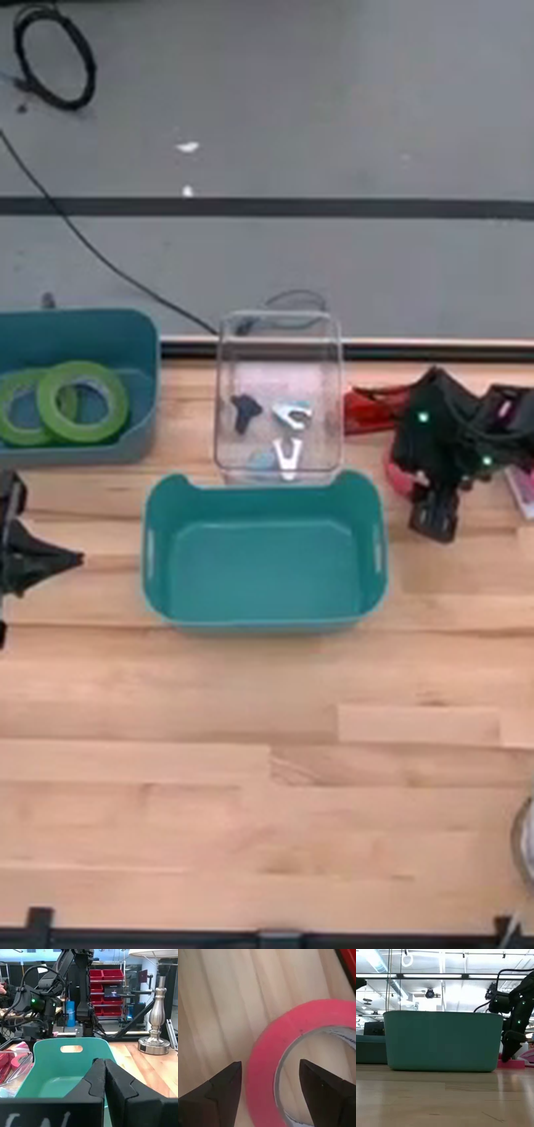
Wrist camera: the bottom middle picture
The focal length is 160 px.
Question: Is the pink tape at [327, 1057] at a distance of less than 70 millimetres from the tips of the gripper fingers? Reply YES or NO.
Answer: YES

